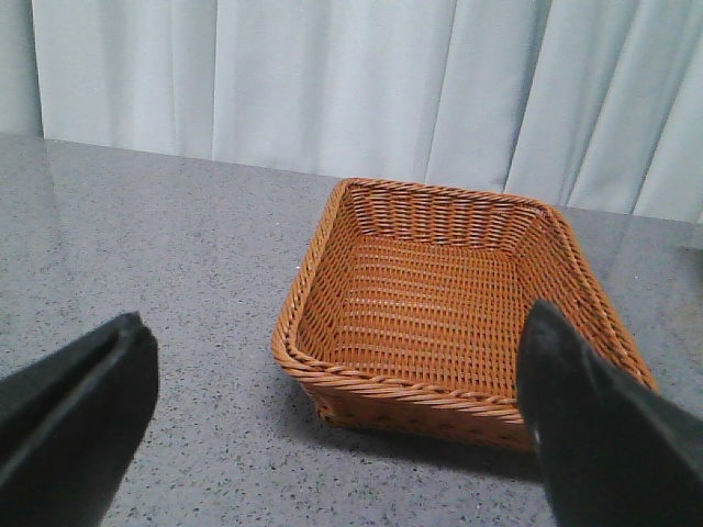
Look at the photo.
**Question:** Given 41 cm, is the point at (653,244) nearer the camera than that? Yes or no?
**Answer:** No

**Question:** Which is further off, the point at (633,82) or the point at (466,203)?
**Answer:** The point at (633,82) is deeper.

**Question:** Tell me how far it is between the point at (466,203) and the point at (633,82). No need to be exact.
**Answer:** Just about 31 cm.

**Question:** Straight-line distance, the point at (582,490) to the point at (665,248)? No need to be exact.
**Answer:** They're about 70 cm apart.

**Question:** Tell me the distance from the viewpoint to the point at (665,248). No need to be exact.
**Answer:** The point at (665,248) sits about 68 cm away.

**Question:** The point at (185,280) and the point at (582,490): which one is nearer to the camera?
**Answer:** The point at (582,490) is closer.

**Question:** I need to know if the point at (85,139) is closer than 190 cm to the camera. Yes or no?
**Answer:** Yes

